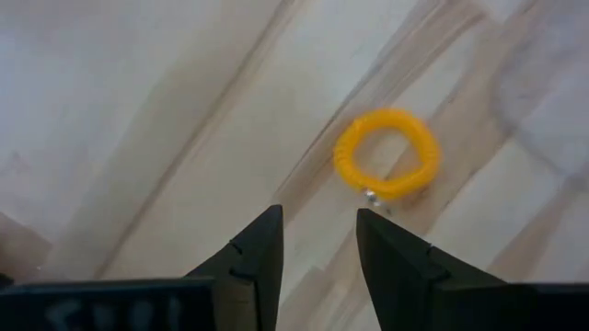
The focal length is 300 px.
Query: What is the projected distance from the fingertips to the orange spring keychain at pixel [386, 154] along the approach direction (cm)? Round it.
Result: Around 6 centimetres to go.
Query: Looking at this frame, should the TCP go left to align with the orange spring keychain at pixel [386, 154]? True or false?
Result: False.
